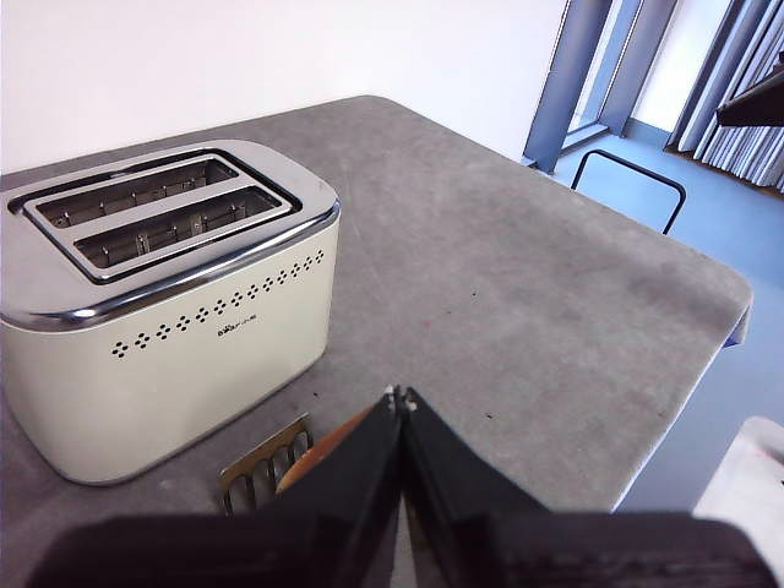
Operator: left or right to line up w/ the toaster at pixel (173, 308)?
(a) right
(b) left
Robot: b
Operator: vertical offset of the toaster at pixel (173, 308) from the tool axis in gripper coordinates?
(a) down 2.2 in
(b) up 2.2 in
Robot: a
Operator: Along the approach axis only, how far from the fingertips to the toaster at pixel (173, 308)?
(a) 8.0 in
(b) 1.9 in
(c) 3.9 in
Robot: a
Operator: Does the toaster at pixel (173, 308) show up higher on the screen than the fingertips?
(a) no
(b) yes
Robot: b
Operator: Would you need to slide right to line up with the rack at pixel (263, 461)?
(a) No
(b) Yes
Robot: a
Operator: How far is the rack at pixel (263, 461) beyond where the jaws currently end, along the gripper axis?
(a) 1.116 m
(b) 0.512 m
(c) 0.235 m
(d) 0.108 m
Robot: c
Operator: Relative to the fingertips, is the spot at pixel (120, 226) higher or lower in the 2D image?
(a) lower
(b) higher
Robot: b
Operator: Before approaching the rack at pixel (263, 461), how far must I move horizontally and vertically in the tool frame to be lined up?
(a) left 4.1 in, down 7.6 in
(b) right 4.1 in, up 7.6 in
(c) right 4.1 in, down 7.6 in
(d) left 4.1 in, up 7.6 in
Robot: a
